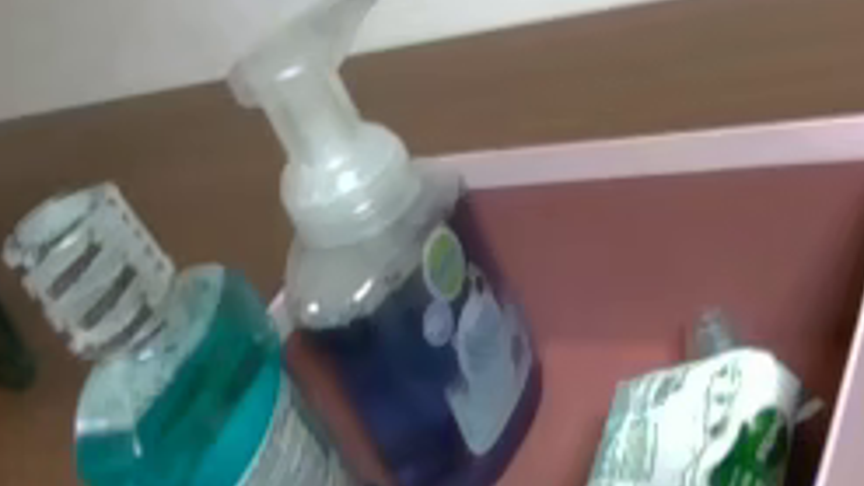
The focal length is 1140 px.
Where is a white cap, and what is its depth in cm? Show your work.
Pixel: (351, 183)
Edge pixels: (297, 20), (389, 220)
Size in the image = sqrt((389 - 297)^2 + (220 - 20)^2) = 220 px
Real size ≈ 6.6 cm
Depth = focal length * real size / size in the image = 1140 * 6.6 / 220 = 34.2 cm
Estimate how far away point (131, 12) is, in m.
0.855
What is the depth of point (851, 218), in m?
0.342
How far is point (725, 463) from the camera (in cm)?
30.5
